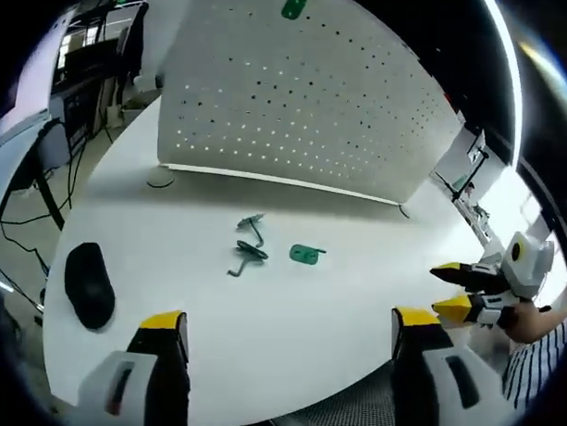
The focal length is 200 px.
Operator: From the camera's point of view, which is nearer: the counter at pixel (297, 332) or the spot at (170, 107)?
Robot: The counter at pixel (297, 332)
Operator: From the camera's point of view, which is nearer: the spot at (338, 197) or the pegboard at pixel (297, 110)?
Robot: The pegboard at pixel (297, 110)
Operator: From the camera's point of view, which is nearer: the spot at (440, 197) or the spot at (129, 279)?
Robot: The spot at (129, 279)
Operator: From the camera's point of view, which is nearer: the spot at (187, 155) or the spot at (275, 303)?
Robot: The spot at (275, 303)
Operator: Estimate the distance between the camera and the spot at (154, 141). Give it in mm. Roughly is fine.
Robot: 349 mm
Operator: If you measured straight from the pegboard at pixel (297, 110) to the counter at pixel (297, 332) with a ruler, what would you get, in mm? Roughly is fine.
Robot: 325 mm
